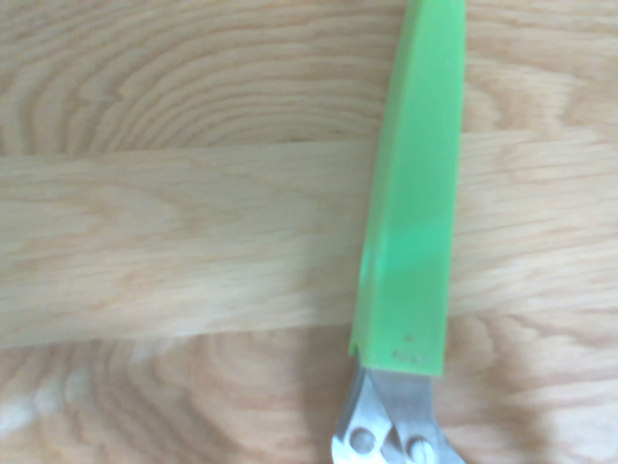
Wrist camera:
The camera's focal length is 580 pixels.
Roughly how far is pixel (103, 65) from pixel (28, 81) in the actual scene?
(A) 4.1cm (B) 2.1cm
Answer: B
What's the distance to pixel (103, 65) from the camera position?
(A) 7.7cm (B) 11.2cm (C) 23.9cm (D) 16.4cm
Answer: D
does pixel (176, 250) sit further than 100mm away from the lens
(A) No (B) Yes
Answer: B
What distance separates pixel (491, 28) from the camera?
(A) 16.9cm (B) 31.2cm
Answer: A
